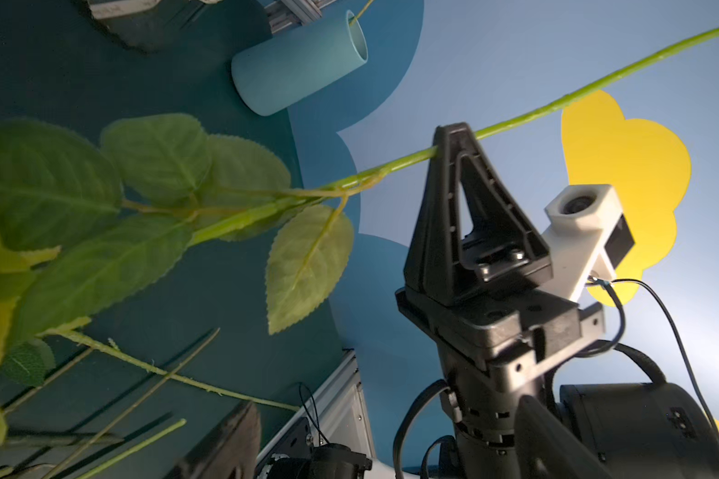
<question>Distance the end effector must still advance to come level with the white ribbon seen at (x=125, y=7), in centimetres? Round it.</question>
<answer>30 centimetres</answer>
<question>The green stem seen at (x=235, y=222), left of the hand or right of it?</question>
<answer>left</answer>
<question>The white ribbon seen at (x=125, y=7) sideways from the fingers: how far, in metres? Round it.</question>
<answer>0.25 metres left</answer>
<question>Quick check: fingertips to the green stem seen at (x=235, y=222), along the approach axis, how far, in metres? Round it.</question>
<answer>0.05 metres</answer>
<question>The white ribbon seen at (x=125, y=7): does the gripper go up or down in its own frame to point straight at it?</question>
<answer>up</answer>
